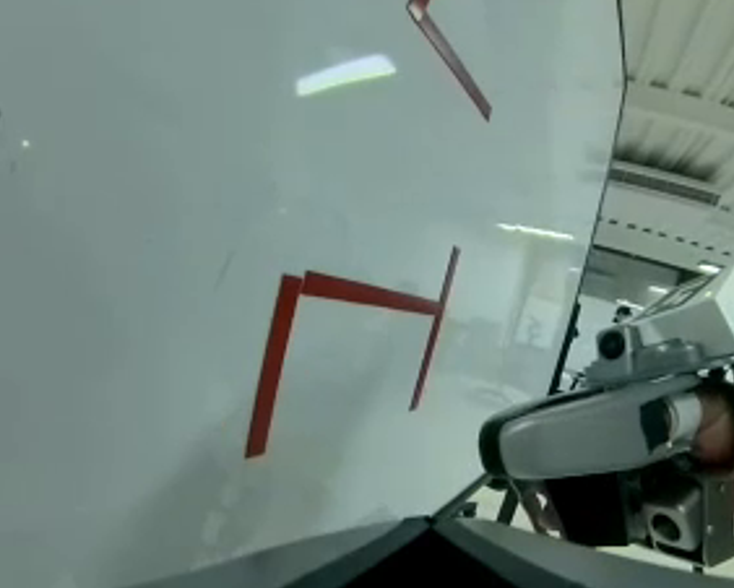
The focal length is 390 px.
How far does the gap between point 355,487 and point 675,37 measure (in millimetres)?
2693

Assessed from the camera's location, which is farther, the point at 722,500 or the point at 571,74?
the point at 571,74

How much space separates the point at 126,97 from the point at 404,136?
134mm

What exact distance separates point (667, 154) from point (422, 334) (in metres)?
3.584

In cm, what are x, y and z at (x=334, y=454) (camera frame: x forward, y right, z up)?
(21.3, -2.0, -9.1)

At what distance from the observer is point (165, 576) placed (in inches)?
5.26

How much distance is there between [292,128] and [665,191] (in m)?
3.998

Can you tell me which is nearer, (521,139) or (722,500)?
(722,500)

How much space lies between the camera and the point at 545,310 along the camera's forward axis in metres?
0.560

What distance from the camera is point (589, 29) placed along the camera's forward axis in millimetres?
431

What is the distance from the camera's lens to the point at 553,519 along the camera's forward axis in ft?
0.537

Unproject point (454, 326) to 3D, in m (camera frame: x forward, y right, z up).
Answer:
(0.302, 0.068, -0.025)

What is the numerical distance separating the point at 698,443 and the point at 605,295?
528.5 centimetres

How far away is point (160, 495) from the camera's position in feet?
0.428

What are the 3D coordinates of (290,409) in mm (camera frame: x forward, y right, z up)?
(178, -37, -53)

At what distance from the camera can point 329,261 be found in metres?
0.178

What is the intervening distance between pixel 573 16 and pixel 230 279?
48.0cm

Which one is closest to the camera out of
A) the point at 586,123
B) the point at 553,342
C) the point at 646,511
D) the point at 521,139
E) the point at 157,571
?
the point at 157,571

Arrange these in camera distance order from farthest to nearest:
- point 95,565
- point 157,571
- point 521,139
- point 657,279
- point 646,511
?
point 657,279
point 521,139
point 646,511
point 157,571
point 95,565

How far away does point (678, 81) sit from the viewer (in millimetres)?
1914

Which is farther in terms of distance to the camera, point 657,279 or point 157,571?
point 657,279

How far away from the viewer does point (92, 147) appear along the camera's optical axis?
0.096 metres

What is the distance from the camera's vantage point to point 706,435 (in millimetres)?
141
